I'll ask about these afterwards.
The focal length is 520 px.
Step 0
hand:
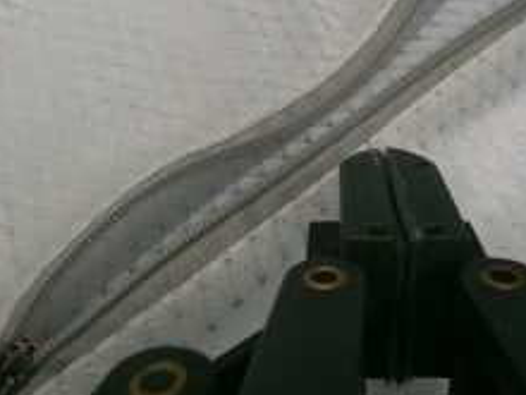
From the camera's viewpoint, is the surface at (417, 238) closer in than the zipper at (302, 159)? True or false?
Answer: True.
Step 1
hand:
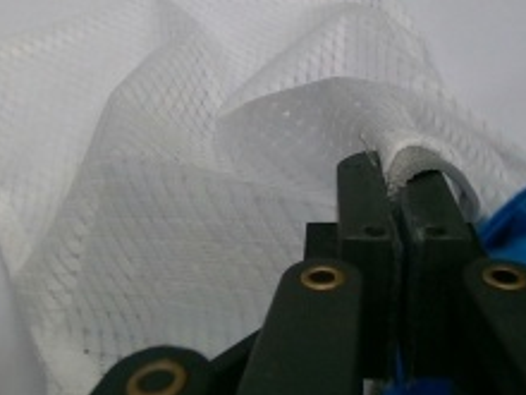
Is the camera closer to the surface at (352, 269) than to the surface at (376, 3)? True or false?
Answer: True.
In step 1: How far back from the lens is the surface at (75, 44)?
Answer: ~311 millimetres.
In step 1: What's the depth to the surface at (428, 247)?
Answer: ~76 millimetres.
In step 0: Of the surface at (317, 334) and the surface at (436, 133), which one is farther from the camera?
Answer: The surface at (436, 133).
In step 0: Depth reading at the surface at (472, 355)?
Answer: ~65 millimetres.
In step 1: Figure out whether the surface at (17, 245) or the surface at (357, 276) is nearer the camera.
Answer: The surface at (357, 276).
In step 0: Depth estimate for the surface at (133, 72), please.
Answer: ~130 millimetres.
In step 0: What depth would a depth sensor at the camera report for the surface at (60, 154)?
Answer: ~114 millimetres.
